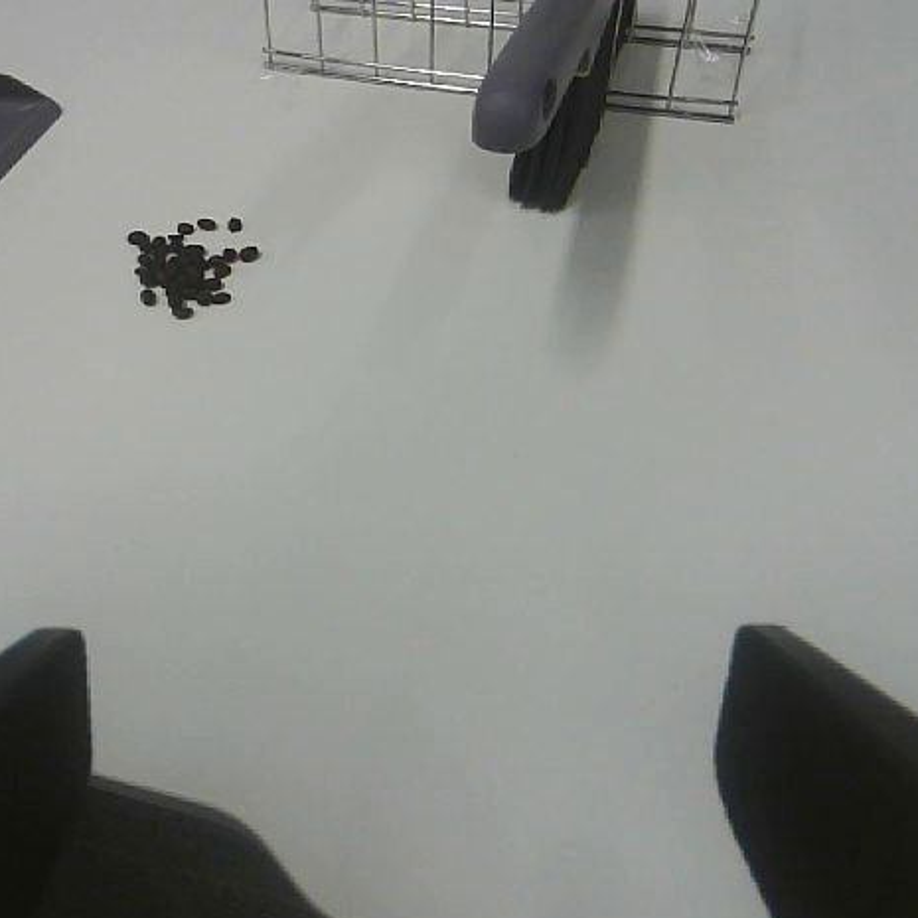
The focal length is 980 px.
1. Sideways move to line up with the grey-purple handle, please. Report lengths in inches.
2.6 inches right
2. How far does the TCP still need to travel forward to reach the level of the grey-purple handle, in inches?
12.4 inches
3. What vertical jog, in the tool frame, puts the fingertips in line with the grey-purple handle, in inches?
3.1 inches up
